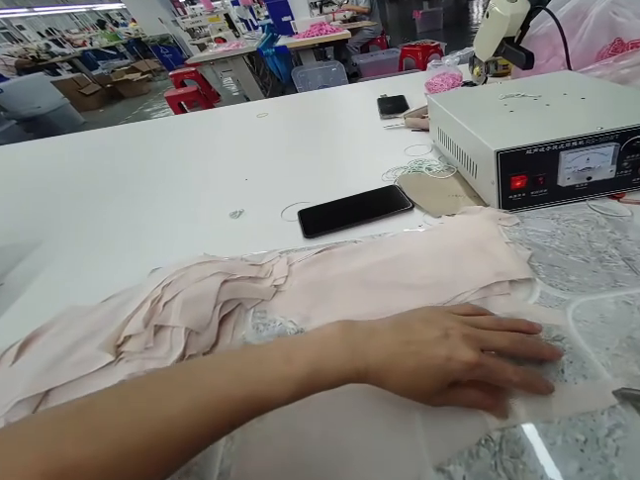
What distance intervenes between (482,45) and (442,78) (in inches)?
5.23

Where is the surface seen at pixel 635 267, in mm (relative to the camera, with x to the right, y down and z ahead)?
(325, 39, 277)

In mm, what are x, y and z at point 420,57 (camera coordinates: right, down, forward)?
(1026, -2519, 2732)

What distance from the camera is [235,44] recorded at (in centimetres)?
263.2

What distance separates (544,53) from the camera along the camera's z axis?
0.559m

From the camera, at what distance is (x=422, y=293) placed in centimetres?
31.5

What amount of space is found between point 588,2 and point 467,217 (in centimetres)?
72.2

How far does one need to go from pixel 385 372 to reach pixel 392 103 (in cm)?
82.1

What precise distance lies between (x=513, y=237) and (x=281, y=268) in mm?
281

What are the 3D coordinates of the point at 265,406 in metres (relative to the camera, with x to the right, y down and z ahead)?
(-0.028, 0.128, 0.220)

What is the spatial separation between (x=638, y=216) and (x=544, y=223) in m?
0.118

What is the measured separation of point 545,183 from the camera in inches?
12.95

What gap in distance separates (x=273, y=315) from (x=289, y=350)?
13.5 cm

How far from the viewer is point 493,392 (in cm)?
22.8

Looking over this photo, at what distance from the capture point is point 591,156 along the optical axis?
30.2 cm

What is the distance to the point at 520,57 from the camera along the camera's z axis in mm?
513

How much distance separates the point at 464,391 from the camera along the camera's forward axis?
226 mm

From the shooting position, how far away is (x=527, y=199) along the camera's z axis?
0.348m
